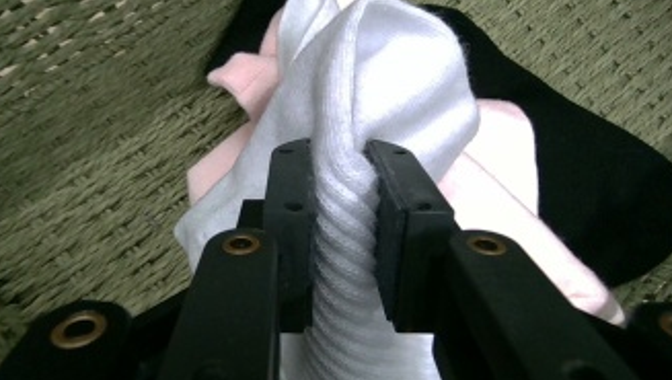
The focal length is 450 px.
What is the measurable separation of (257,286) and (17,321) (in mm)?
166

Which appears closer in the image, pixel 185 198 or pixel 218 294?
pixel 218 294

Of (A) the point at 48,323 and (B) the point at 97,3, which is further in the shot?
(B) the point at 97,3

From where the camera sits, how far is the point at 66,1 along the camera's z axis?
0.533 feet

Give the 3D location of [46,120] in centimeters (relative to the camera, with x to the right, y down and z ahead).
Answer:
(-13.1, -3.2, 19.2)

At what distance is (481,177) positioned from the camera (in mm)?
182

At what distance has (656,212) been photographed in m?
0.228

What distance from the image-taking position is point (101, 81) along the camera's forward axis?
200 millimetres

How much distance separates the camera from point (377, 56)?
133mm

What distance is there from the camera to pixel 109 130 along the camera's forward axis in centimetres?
19.6

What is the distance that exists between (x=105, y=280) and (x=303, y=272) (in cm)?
14.1

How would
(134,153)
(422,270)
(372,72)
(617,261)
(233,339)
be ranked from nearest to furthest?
(233,339)
(422,270)
(372,72)
(134,153)
(617,261)

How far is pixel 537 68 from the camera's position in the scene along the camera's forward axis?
24.0cm

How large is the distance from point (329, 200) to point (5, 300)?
0.164m

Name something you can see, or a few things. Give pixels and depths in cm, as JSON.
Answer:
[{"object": "pink sock", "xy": [514, 165], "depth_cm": 20.0}, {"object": "ribbed white sock", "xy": [356, 187], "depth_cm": 9.8}]

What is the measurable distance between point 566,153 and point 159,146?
195 millimetres

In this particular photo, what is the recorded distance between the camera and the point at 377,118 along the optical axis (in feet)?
0.413

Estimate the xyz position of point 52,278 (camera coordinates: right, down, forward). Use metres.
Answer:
(-0.122, 0.038, 0.184)
